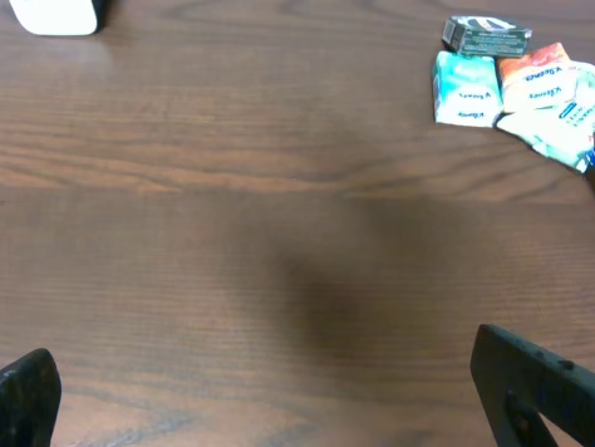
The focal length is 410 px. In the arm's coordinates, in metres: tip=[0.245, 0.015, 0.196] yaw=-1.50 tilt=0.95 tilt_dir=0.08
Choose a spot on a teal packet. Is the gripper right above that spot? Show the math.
Teal packet: at (468, 104)
Where the gripper would land: (253, 428)
Offset right in the picture ≈ 0.195 m
Offset up in the picture ≈ 0.265 m
Picture right, in the arm's axes = (cos(yaw), sin(yaw)) = (cos(-1.50), sin(-1.50)) = (0.071, -0.997)
Picture up, in the arm's axes = (-sin(yaw), cos(yaw)) = (0.997, 0.071)
Move = offset right × picture right + offset up × picture up = 0.195 × (0.071, -0.997) + 0.265 × (0.997, 0.071) = (0.278, -0.176) m
New position = tip + move = (0.245, 0.015) + (0.278, -0.176) = (0.523, -0.161) m
Distance to move = √(0.278² + (-0.176)²) = 0.329 m
Lined up (within 0.02 m)? 0.329 ≥ 0.02, so no
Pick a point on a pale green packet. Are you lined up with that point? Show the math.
Pale green packet: at (557, 127)
Where the gripper would land: (253, 428)
Offset right in the picture ≈ 0.263 m
Offset up in the picture ≈ 0.233 m
Picture right, in the arm's axes = (cos(yaw), sin(yaw)) = (cos(-1.50), sin(-1.50)) = (0.071, -0.997)
Picture up, in the arm's axes = (-sin(yaw), cos(yaw)) = (0.997, 0.071)
Move = offset right × picture right + offset up × picture up = 0.263 × (0.071, -0.997) + 0.233 × (0.997, 0.071) = (0.251, -0.246) m
New position = tip + move = (0.245, 0.015) + (0.251, -0.246) = (0.496, -0.231) m
Distance to move = √(0.251² + (-0.246)²) = 0.351 m
Lined up (within 0.02 m)? 0.351 ≥ 0.02, so no
